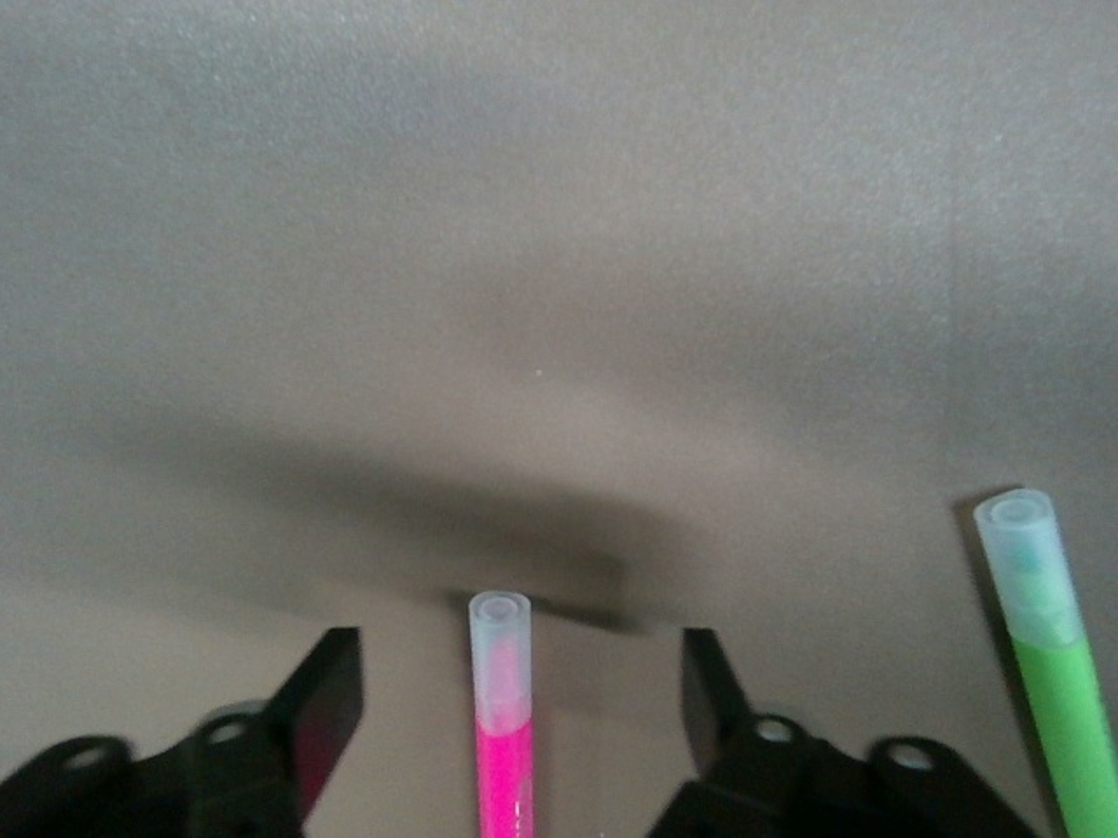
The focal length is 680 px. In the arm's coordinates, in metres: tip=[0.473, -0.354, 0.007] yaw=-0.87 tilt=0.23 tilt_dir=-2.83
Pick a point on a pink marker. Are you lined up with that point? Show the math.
Pink marker: pixel (502, 725)
Going straight down, the gripper lands at: (527, 655)
Offset right in the picture ≈ -0.007 m
Offset up in the picture ≈ -0.021 m
Picture right, in the arm's axes = (cos(yaw), sin(yaw)) = (cos(-0.87), sin(-0.87)) = (0.645, -0.764)
Picture up, in the arm's axes = (-sin(yaw), cos(yaw)) = (0.764, 0.645)
Move = offset right * picture right + offset up * picture up = -0.007 * (0.645, -0.764) + (-0.021) * (0.764, 0.645) = (-0.021, -0.008) m
New position = tip + move = (0.473, -0.354) + (-0.021, -0.008) = (0.452, -0.362) m
Length of the move = sqrt((-0.021)^2 + (-0.008)^2) = 0.022 m
Lined up (within 0.02 m)? 0.022 >= 0.02, so no
